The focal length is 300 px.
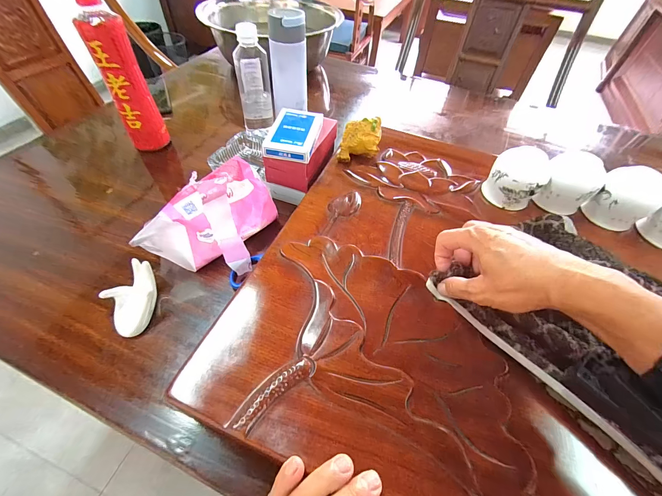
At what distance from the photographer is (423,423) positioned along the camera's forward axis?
245mm

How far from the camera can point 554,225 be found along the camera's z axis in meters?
0.364

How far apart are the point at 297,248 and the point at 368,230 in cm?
9.5

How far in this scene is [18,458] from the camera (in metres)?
0.841

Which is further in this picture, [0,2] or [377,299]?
[0,2]

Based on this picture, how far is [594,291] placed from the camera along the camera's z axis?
201 mm

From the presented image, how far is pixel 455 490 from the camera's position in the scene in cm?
21.7

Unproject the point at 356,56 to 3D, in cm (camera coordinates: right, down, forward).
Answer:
(16.1, -120.9, 187.7)

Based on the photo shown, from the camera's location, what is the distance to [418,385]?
267 millimetres

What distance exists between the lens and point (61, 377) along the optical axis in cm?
30.4

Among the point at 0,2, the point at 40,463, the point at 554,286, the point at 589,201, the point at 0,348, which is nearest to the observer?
the point at 554,286

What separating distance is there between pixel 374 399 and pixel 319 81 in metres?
0.871

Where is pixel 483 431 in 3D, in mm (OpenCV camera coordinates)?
(127, 153, 249)

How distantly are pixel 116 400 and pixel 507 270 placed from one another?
15.33 inches

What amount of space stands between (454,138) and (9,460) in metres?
1.449

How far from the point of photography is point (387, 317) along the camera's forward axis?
12.17 inches

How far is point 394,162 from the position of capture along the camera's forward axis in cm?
46.6

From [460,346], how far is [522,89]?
105.65 inches

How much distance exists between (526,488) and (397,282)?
0.193 meters

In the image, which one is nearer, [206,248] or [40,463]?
[206,248]

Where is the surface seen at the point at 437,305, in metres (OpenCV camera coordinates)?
(0.114, 0.061, 0.318)

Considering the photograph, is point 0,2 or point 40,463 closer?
point 0,2

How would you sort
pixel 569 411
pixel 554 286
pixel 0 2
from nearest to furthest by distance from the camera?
pixel 554 286 → pixel 569 411 → pixel 0 2
